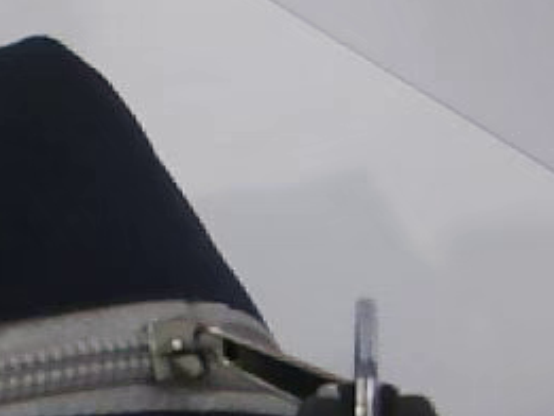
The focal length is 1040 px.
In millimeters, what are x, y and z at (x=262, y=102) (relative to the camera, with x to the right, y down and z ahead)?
(-7, -51, 508)

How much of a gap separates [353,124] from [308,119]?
22mm

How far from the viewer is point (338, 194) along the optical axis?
1.532ft

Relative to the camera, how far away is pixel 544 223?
1.522ft

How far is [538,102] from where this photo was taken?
1.568 feet

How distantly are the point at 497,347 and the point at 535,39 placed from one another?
0.144 meters

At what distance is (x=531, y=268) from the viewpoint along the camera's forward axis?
44.3cm

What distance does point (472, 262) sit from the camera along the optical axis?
0.444 metres

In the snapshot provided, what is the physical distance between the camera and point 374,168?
1.581ft

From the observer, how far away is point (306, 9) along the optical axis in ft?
1.816

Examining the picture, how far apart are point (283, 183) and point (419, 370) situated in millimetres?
114

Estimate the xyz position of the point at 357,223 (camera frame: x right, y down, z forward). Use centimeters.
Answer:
(3.5, 0.7, 45.5)

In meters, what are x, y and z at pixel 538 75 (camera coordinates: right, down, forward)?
(0.120, -0.061, 0.471)

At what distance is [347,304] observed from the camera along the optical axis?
421 millimetres

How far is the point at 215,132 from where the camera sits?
0.490 metres
